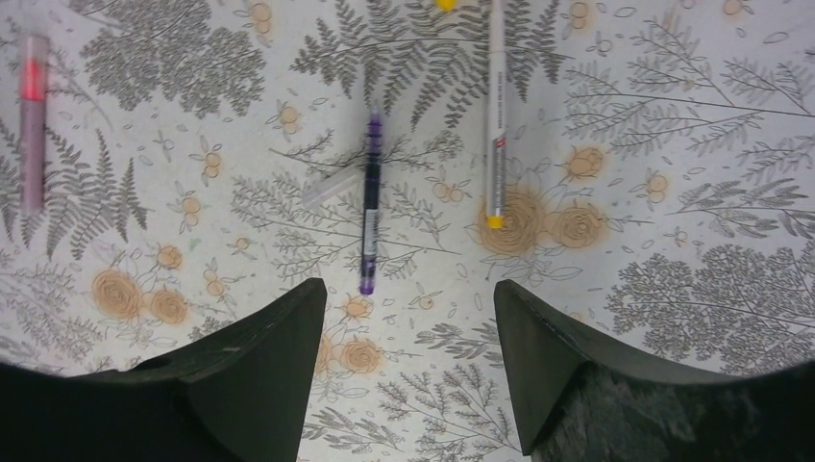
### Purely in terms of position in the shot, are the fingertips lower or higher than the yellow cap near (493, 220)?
Lower

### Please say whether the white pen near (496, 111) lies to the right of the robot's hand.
Yes

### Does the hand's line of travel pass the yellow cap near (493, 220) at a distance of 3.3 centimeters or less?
No

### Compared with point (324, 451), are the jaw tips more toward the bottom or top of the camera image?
Top

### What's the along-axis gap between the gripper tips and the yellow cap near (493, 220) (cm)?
8.7 centimeters

